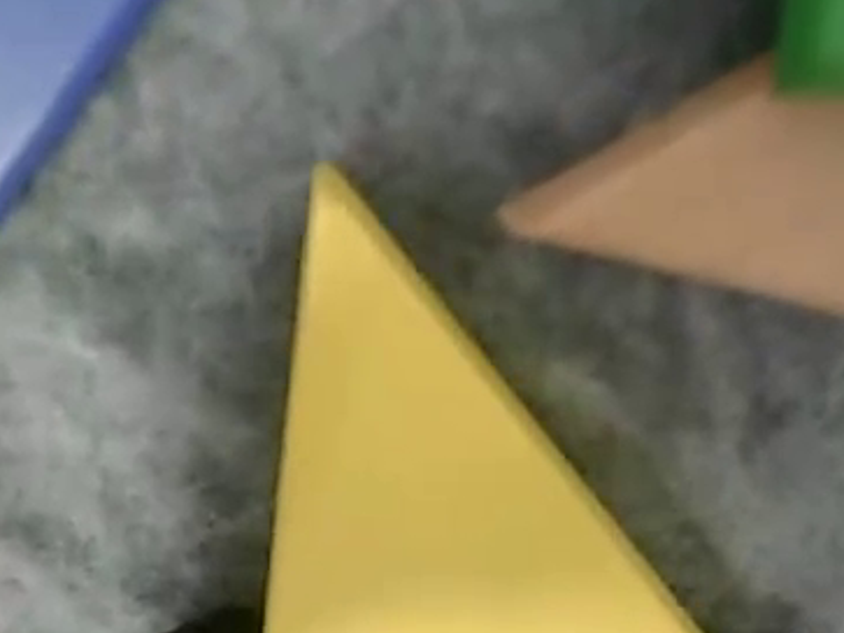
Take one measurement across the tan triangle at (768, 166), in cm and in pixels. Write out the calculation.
Real size ≈ 1.5 cm
Edge pixels: (744, 289), (782, 97)
Apparent size = √((782 - 744)² + (289 - 97)²) = 196 px
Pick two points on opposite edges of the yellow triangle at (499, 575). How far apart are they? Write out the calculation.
Real size ≈ 4.0 cm
Edge pixels: (272, 553), (667, 593)
Apparent size = √((667 - 272)² + (593 - 553)²) = 397 px
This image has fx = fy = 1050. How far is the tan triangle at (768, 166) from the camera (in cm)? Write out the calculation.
Depth = focal length × real size / apparent size = 1050 × 1.5 / 196 = 8.0 cm
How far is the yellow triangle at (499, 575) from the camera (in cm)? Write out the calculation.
Depth = focal length × real size / apparent size = 1050 × 4.0 / 397 = 10.6 cm
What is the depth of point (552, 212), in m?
0.082
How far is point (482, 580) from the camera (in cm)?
10.5
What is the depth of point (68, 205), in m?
0.092
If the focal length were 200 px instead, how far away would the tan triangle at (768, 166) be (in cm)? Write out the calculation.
Depth = focal length × real size / apparent size = 200 × 1.5 / 196 = 1.5 cm
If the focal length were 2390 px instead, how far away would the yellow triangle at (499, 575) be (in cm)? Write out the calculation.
Depth = focal length × real size / apparent size = 2390 × 4.0 / 397 = 24.1 cm
